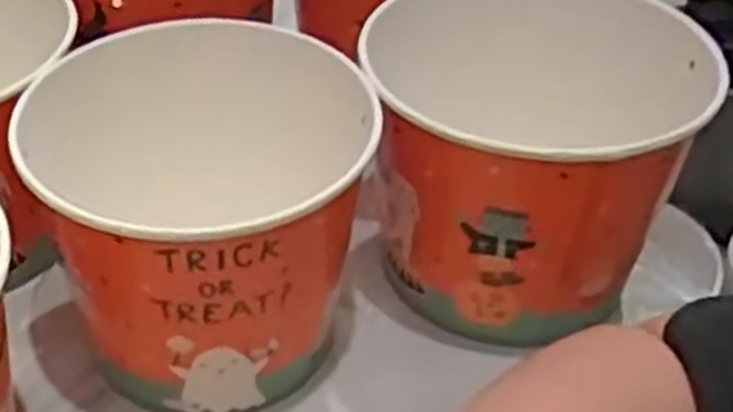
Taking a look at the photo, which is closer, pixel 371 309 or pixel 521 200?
pixel 521 200

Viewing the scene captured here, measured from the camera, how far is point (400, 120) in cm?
45.0

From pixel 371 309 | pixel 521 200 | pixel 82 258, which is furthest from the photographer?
pixel 371 309

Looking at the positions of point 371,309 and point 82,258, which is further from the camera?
point 371,309

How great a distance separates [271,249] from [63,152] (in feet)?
0.499

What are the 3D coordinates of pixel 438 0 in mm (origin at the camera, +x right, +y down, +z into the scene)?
(37, -111, 540)

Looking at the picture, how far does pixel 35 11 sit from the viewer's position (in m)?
0.563

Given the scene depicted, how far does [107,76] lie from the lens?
1.584 ft

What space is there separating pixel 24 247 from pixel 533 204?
260 mm

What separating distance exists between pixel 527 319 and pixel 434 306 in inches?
1.79

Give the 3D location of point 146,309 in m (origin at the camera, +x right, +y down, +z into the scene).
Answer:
(-0.094, 0.044, 0.412)

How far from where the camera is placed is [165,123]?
496mm

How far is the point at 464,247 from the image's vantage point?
47.7cm

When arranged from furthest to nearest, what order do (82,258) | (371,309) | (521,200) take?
(371,309) > (521,200) > (82,258)

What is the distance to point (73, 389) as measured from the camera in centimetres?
47.4

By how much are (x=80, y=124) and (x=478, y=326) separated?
0.746 feet

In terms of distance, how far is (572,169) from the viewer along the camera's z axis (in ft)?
1.417

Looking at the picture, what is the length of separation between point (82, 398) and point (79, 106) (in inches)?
5.76

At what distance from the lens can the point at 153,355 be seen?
437 mm

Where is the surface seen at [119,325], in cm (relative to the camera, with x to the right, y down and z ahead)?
(-11.0, 5.3, 42.6)

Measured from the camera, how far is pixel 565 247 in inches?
18.38

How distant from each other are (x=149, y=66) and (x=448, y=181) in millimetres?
160
